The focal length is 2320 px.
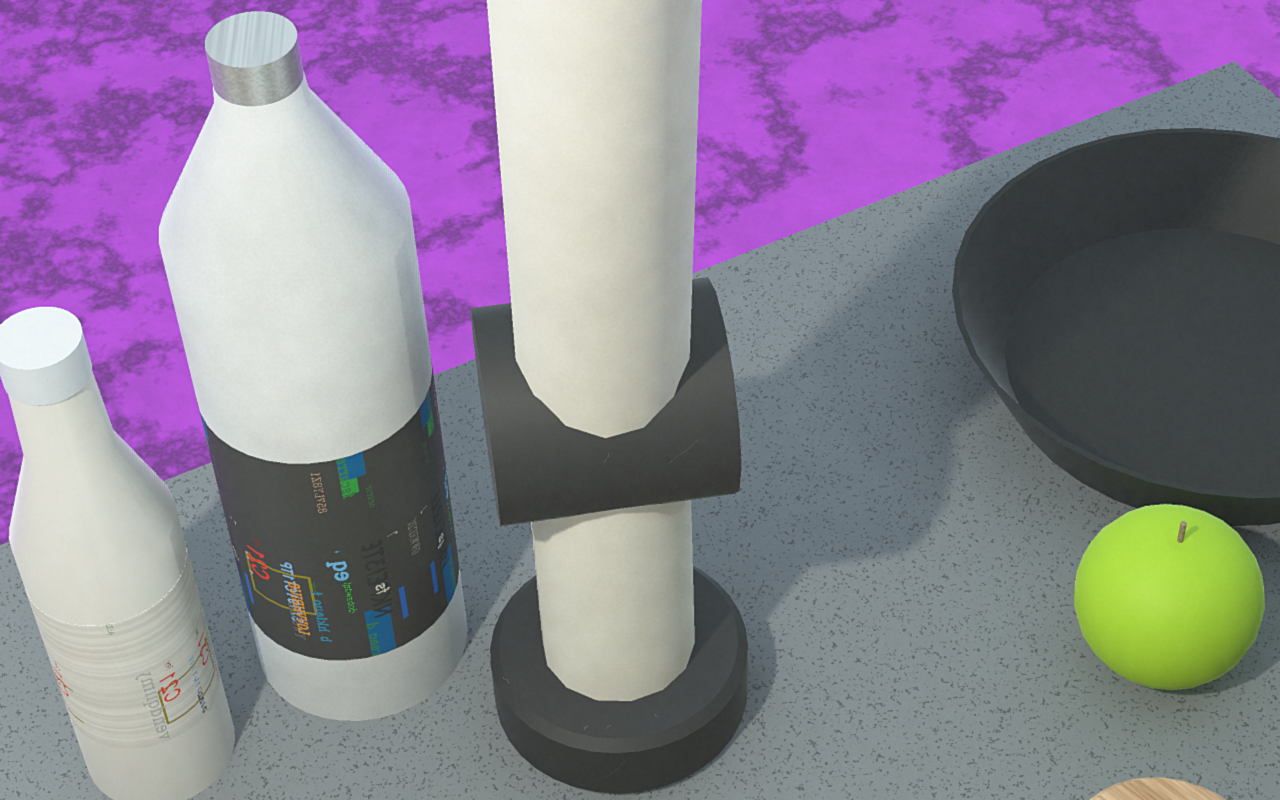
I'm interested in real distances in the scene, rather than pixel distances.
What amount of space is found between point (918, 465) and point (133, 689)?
364 millimetres

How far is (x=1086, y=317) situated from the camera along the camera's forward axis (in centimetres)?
109.2

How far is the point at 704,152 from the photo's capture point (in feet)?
8.630

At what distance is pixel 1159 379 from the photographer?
1.062 metres

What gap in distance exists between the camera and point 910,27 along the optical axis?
2780mm

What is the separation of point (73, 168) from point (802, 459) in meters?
1.783

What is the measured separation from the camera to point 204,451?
7.645ft

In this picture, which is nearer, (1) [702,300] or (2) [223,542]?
(1) [702,300]

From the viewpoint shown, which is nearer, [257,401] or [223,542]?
[257,401]

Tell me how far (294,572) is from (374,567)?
0.099 ft

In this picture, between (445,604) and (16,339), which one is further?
(445,604)

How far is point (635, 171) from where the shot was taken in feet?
2.207

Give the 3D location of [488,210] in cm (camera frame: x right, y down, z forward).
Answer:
(-16.8, -21.0, 257.3)

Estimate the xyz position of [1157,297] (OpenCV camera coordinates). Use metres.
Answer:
(0.245, -0.049, 1.100)

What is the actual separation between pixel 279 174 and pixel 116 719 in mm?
238

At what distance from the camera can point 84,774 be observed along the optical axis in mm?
933

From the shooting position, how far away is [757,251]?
3.732ft
